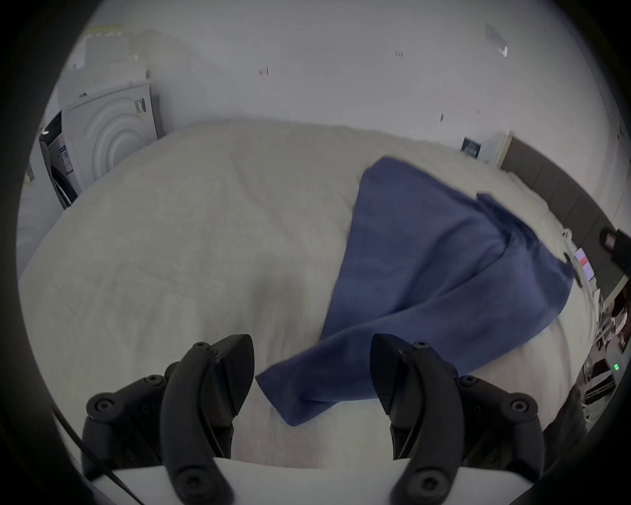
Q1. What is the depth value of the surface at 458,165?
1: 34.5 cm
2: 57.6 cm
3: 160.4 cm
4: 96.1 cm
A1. 2

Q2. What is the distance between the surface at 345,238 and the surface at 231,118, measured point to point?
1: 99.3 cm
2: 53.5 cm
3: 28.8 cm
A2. 1

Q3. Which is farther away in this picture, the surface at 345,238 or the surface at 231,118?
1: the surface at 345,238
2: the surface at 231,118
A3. 2

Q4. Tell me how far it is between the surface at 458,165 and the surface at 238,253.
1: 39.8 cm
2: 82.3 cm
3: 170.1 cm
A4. 2

